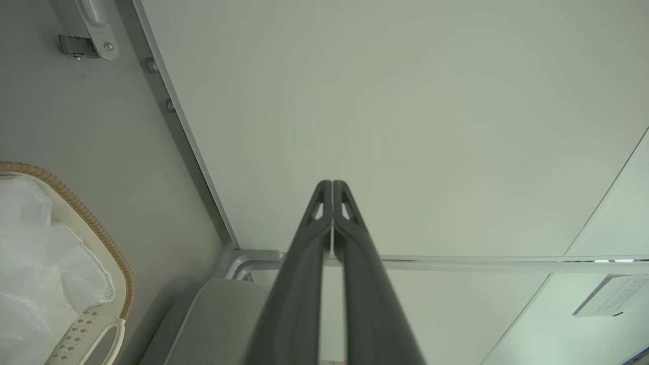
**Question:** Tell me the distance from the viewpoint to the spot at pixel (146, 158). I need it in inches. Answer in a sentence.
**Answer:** Looking through the camera, the spot at pixel (146, 158) is about 23.5 in away.

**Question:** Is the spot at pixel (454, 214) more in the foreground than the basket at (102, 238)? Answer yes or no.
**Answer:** No.

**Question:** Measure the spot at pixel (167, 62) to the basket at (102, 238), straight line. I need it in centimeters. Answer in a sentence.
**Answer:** The 3D distance between the spot at pixel (167, 62) and the basket at (102, 238) comes to 40.5 cm.

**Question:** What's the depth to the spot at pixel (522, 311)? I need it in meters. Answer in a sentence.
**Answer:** From the lens, the spot at pixel (522, 311) is about 0.910 m away.

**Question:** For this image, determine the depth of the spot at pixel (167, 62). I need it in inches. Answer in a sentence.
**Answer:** The distance between the lens and the spot at pixel (167, 62) is 21.8 in.

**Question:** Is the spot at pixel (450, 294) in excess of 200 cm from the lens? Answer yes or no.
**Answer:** No.

